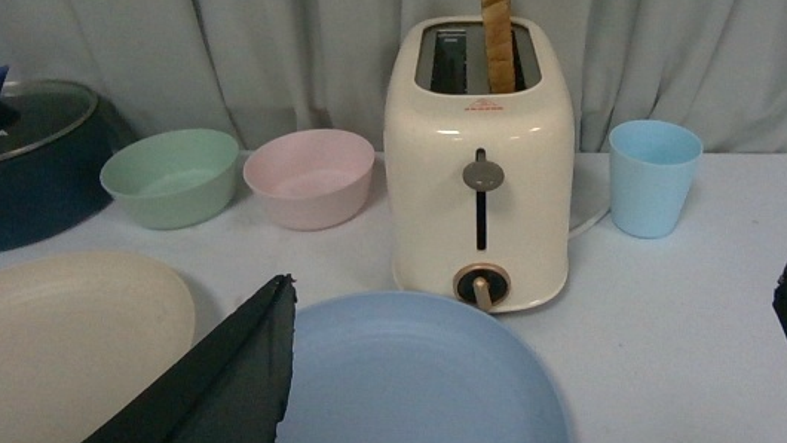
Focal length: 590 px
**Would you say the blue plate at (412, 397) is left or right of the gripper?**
The answer is left.

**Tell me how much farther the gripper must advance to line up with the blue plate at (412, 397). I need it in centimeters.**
16.5 cm forward.

